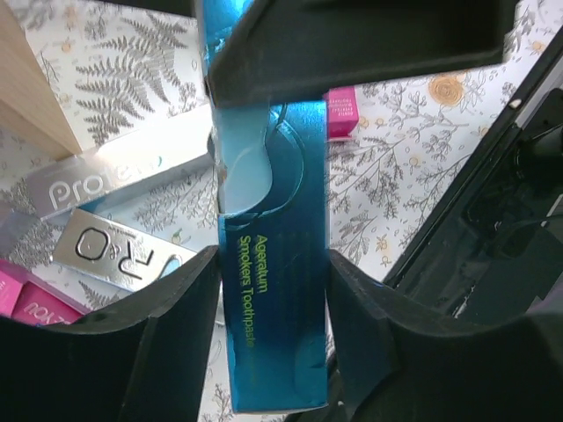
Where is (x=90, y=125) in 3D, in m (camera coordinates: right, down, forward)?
(-0.182, -0.088, 0.337)

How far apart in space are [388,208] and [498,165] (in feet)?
0.442

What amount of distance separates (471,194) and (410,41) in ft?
1.027

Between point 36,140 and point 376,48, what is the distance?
0.262m

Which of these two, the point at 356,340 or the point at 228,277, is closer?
the point at 356,340

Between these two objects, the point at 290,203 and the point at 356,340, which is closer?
the point at 356,340

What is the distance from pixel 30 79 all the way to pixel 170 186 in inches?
5.64

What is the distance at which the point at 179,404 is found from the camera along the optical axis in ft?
0.284

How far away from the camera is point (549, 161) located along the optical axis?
32.8cm

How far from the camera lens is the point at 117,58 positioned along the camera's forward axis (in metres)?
0.353

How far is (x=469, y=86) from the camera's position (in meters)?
0.383

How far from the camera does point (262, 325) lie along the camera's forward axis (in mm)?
130

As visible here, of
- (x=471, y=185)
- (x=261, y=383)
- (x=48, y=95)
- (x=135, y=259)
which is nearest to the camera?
(x=261, y=383)

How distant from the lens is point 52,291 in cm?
29.4

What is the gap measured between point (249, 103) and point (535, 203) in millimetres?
379

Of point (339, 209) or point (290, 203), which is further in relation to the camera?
point (339, 209)

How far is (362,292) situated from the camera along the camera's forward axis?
0.306 feet

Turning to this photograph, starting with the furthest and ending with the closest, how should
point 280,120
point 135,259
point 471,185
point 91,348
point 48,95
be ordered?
point 471,185 > point 48,95 > point 135,259 > point 280,120 > point 91,348

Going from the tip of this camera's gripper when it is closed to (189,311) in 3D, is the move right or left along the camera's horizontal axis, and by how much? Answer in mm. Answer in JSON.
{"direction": "left", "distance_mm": 22}

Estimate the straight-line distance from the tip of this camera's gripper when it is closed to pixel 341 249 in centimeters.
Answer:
19.7

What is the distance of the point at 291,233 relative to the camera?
12.3 centimetres

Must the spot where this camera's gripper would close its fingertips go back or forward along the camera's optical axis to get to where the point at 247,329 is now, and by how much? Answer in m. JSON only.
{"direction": "back", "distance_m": 0.020}

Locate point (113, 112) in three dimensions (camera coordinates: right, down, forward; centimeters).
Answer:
(-16.1, -10.2, 34.1)

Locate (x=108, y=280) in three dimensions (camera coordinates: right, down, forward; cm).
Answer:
(-13.2, 5.3, 27.3)

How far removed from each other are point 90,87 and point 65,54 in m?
0.046

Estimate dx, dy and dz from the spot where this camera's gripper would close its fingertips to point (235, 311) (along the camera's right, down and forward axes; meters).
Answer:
(-0.013, 0.018, -0.021)

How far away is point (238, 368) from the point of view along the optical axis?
0.133m
